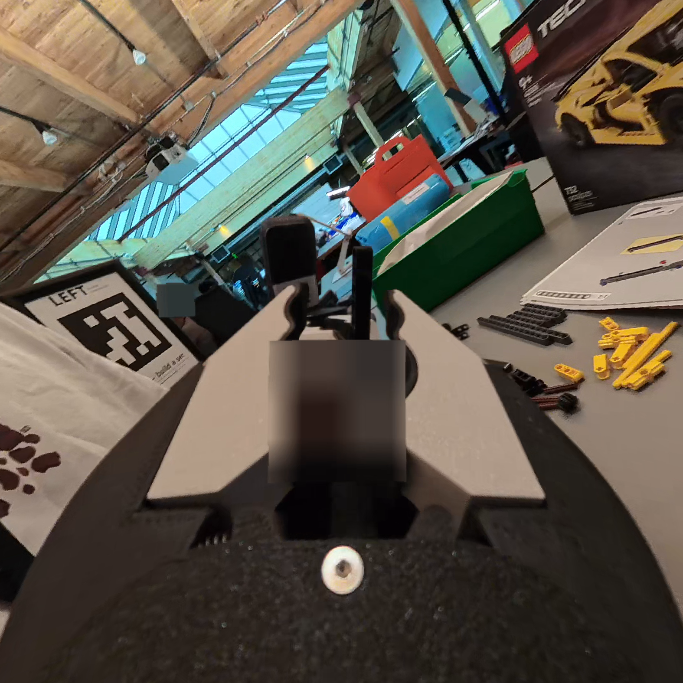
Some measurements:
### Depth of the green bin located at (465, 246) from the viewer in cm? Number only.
53.1

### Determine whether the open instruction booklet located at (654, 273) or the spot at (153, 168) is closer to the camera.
open instruction booklet located at (654, 273)

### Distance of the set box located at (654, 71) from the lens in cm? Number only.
33.6

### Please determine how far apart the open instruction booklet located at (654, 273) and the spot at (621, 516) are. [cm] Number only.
35.1

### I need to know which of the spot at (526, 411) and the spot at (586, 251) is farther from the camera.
spot at (586, 251)

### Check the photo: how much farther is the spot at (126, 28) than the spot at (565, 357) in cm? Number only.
298.8

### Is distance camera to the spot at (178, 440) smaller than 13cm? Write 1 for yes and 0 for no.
1

